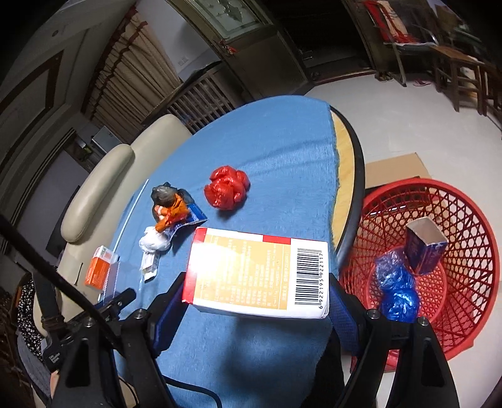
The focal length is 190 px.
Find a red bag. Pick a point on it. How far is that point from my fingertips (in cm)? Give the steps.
Where the fingertips would meet: pixel (255, 273), depth: about 12.9 cm
Red bag: pixel (229, 186), depth: about 26.8 cm
Ahead = object depth - fingertip depth = 26.8 - 12.9 = 13.9 cm
Right of the fingertips: about -3.6 cm
Down from the fingertips: about -8.5 cm
Total distance = sqrt(ahead^2 + right^2 + down^2) = sqrt(13.9^2 + (-3.6)^2 + (-8.5)^2) = 16.7 cm
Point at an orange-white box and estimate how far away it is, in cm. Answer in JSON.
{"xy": [236, 272], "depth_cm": 9.2}
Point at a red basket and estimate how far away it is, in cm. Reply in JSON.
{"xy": [387, 208], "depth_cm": 23.2}
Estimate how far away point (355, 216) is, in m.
0.18
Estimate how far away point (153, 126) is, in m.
0.87
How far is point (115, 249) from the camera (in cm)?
54.8
